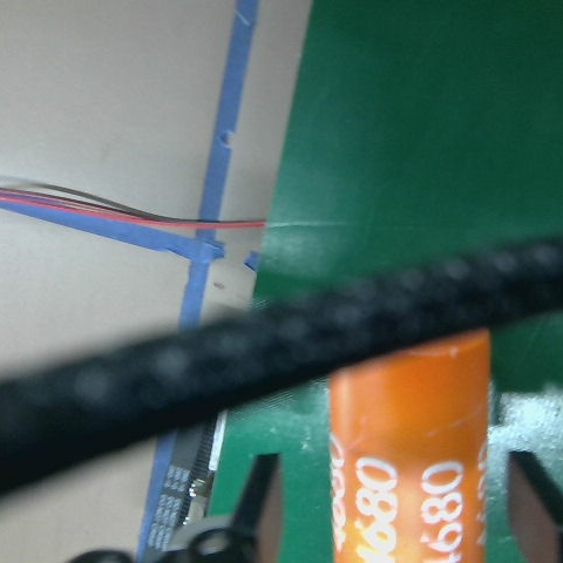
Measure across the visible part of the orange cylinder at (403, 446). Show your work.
True size ≈ 4.2 cm
Opposite edges: (331, 446), (485, 446)
Apparent size = 485 - 331 = 154 px
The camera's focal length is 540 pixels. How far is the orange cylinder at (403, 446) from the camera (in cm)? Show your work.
Distance from the camera = focal length × true size / apparent size = 540 × 4.2 / 154 = 14.7 cm
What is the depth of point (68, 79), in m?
0.254
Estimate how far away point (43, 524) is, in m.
0.300
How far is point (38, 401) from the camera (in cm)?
14.0
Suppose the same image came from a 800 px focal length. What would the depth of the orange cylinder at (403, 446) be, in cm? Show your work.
Distance from the camera = focal length × true size / apparent size = 800 × 4.2 / 154 = 21.8 cm
